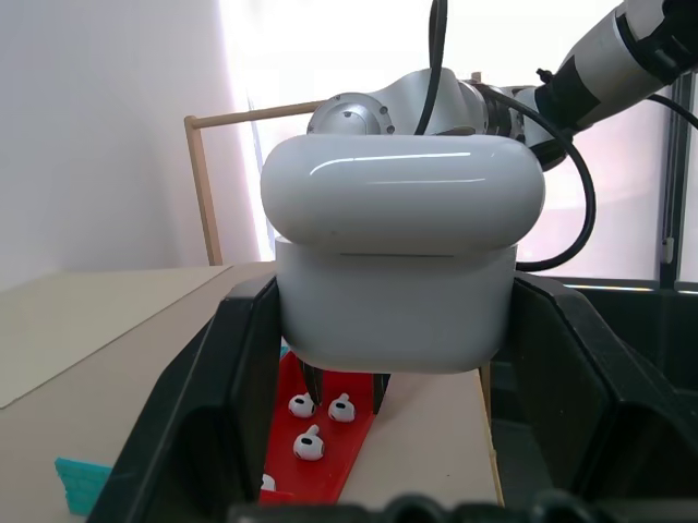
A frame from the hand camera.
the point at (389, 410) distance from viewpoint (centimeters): 29
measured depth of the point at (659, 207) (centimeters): 120
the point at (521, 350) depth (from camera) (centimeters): 9
